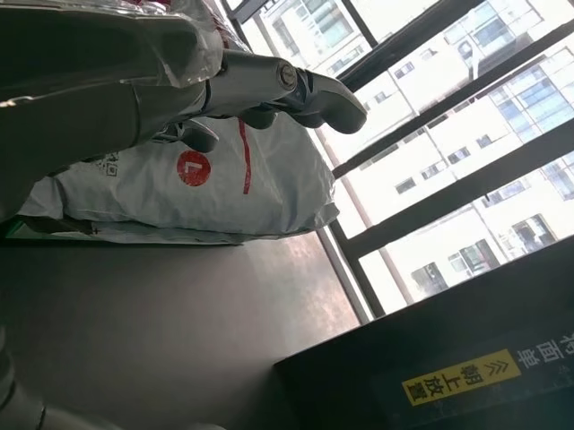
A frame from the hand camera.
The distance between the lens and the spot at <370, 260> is 2852 mm.
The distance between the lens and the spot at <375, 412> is 333 mm.
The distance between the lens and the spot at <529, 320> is 283 mm.
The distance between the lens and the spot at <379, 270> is 2827 mm.
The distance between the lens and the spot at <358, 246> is 2880 mm.
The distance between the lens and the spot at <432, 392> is 313 mm.
